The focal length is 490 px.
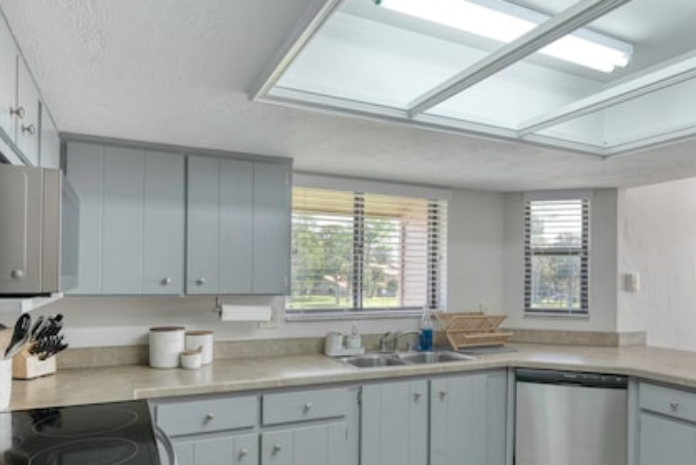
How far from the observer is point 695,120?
238cm

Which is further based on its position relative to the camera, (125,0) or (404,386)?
(404,386)

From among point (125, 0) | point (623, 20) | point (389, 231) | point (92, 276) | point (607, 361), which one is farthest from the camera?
point (389, 231)

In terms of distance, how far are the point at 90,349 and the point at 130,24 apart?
183 centimetres

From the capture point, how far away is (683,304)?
12.9 ft

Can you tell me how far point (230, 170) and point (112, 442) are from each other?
5.29ft

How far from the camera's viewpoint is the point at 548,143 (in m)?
2.51

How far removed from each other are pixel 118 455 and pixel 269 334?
5.41ft

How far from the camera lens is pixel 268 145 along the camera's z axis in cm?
262

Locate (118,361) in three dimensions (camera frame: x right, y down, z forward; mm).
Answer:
(-1252, 709, 2624)

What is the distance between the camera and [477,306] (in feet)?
12.1

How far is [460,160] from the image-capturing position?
9.34 feet

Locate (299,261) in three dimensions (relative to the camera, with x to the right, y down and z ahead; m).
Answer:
(-0.31, 0.20, 3.18)

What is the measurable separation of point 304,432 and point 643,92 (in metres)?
2.07

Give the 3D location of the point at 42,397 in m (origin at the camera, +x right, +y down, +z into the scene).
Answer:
(-1.25, 0.68, 1.96)

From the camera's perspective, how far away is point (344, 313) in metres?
3.25

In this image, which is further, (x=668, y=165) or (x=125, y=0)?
(x=668, y=165)

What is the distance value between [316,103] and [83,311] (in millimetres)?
1709

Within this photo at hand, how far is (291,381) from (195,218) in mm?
1010

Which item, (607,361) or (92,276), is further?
(607,361)

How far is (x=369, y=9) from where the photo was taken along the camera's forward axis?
193 cm

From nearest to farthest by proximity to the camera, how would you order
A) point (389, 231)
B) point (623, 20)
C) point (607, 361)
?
point (623, 20), point (607, 361), point (389, 231)

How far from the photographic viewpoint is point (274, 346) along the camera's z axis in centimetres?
300
